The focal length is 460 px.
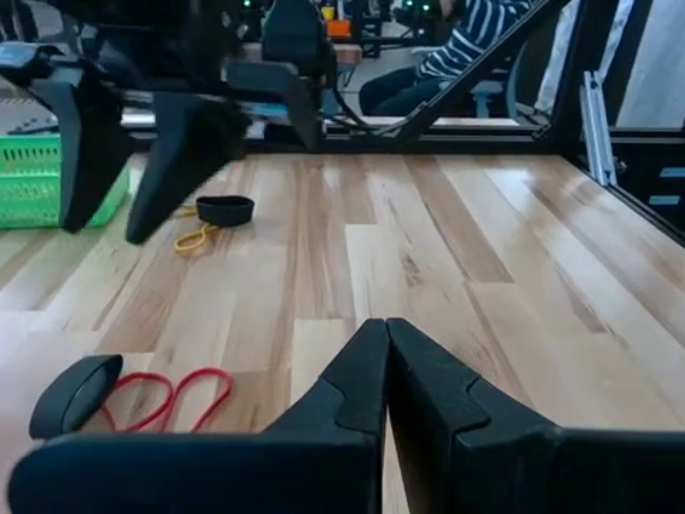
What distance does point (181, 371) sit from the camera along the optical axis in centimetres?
28.2

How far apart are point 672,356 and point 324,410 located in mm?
329

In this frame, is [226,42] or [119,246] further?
[119,246]

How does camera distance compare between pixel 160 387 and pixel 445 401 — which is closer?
pixel 445 401

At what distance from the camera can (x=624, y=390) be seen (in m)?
0.275

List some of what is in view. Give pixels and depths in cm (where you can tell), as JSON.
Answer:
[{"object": "yellow band", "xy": [194, 237]}, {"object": "black band", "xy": [226, 209]}, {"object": "green basket", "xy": [3, 177], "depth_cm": 39.0}]

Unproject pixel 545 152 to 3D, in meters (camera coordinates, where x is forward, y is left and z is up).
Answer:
(0.638, -0.282, 0.146)

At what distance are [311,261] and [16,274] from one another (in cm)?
23.4

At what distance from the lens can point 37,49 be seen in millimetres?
255

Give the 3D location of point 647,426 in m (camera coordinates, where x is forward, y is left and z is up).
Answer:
(0.253, -0.170, -0.094)

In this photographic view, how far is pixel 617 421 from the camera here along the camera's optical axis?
255 millimetres

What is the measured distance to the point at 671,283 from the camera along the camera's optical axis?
37.4 centimetres

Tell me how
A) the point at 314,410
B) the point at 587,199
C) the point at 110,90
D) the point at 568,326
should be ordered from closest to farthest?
the point at 314,410 → the point at 110,90 → the point at 568,326 → the point at 587,199

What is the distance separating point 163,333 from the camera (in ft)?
1.020

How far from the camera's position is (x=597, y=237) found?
0.439 meters

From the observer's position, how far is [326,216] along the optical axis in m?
0.464

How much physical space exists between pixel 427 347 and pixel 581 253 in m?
0.382

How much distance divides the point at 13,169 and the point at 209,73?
0.365 meters
